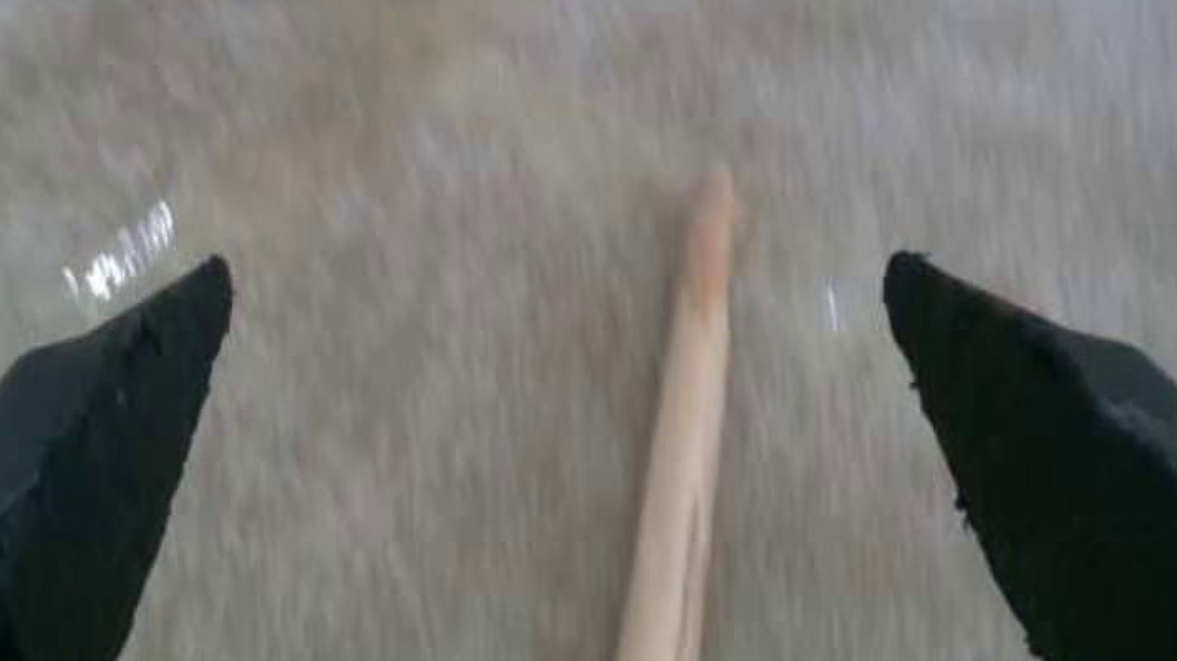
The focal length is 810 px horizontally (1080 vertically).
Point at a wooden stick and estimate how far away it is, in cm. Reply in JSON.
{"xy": [658, 648], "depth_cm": 17.0}
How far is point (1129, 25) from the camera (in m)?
0.33
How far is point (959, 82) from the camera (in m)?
0.30
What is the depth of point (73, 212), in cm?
21.5
